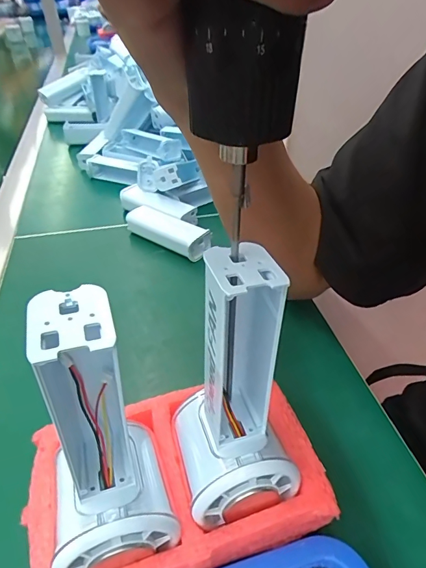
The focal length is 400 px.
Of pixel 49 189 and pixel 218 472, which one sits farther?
pixel 49 189

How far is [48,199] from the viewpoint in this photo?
57.7 cm

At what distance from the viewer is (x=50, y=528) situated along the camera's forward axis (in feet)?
0.638

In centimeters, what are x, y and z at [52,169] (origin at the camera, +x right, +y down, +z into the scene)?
(-25.4, -18.2, 63.8)

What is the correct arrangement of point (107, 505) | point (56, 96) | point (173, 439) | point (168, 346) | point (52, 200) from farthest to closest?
point (56, 96)
point (52, 200)
point (168, 346)
point (173, 439)
point (107, 505)

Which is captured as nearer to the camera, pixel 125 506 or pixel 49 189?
pixel 125 506

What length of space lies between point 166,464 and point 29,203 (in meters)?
0.458

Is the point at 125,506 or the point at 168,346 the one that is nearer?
the point at 125,506

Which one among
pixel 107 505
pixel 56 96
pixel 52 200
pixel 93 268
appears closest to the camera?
pixel 107 505

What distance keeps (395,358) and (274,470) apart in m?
0.378

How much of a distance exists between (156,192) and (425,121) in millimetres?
341

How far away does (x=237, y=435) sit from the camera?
0.201 meters

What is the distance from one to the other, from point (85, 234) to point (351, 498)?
15.52 inches

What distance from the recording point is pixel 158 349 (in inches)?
13.40

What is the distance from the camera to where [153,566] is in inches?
7.22

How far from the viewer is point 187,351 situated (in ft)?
1.109

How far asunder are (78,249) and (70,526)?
0.349 metres

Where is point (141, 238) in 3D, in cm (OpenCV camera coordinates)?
(-8.4, -5.3, 47.4)

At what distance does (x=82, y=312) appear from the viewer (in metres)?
0.134

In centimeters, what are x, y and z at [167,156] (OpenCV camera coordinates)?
(-6.4, -17.7, 56.1)

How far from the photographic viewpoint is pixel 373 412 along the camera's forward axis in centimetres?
29.4

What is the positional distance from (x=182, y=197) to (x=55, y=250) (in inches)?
6.51

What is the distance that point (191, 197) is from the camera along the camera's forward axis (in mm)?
518
